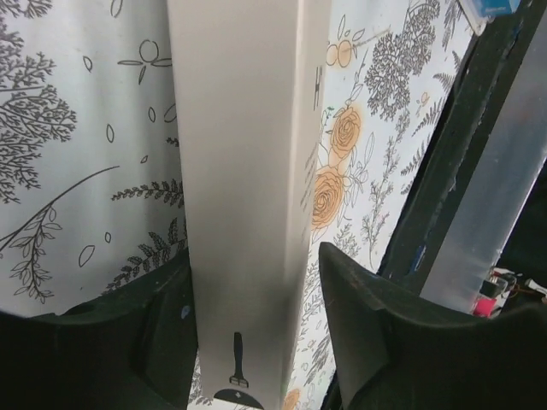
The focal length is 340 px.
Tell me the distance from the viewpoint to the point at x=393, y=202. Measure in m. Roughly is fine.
0.26 meters
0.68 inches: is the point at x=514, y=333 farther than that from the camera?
Yes
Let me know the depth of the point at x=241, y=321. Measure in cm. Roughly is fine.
11 centimeters
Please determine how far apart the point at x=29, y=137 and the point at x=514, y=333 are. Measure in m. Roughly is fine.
0.12 meters
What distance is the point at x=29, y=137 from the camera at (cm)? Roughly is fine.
9 centimeters
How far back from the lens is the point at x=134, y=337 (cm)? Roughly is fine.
6 centimeters
